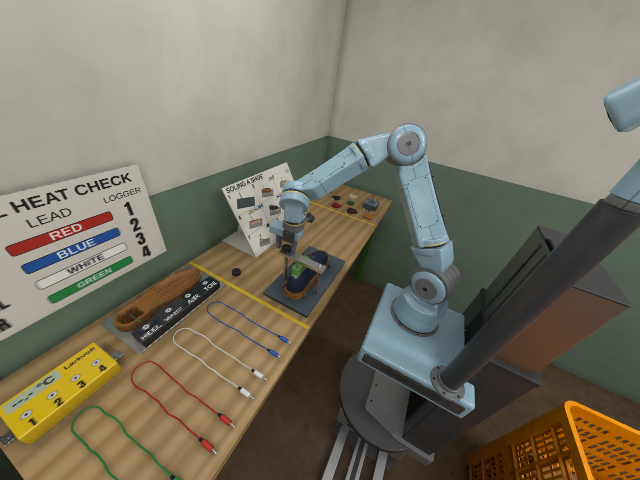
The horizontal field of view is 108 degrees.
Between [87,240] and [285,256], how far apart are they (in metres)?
0.517

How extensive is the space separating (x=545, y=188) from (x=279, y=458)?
6.116ft

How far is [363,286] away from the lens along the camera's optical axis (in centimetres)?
203.2

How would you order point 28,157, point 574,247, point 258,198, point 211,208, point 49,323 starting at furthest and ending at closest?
point 258,198 > point 211,208 > point 49,323 > point 28,157 > point 574,247

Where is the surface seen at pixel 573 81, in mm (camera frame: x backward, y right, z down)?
(-1003, 1081, -676)

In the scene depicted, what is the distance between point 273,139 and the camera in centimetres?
111.0

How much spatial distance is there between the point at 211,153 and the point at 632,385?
2722mm

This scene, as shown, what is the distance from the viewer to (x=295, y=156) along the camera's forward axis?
1331 millimetres

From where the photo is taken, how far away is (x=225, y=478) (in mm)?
1016

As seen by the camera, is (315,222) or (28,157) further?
(315,222)

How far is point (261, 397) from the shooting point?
58.2 cm

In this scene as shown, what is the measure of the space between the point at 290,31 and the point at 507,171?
49.37 inches

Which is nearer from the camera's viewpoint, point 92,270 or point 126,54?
point 126,54

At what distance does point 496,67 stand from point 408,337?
127.6cm

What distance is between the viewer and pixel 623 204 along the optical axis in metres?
0.311

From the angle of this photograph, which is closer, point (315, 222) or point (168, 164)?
point (168, 164)

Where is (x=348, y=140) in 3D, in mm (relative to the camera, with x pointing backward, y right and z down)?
(-1562, 189, -661)

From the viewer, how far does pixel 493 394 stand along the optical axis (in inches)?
25.39

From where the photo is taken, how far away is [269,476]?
3.403ft

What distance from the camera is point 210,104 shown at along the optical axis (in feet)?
2.503

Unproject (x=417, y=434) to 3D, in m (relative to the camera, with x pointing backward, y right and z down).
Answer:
(-0.920, 0.381, 0.761)

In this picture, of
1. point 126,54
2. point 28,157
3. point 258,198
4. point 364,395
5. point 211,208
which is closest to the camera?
point 28,157

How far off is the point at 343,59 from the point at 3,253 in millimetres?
1583
